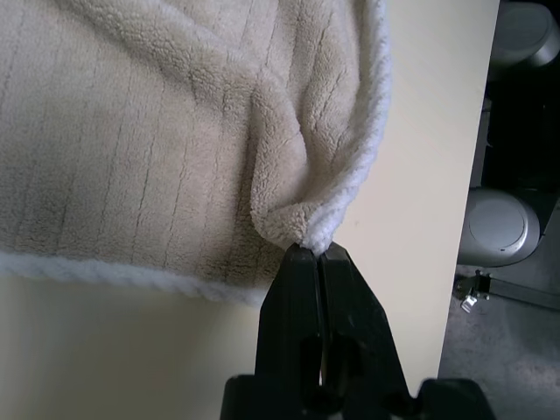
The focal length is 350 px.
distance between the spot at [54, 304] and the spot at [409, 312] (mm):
174
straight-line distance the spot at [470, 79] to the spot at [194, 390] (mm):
232
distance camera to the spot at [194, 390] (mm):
153
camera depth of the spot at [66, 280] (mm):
136
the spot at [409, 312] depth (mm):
193
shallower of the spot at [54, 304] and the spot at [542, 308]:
spot at [54, 304]
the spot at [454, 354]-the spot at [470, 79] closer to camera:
spot at [470, 79]
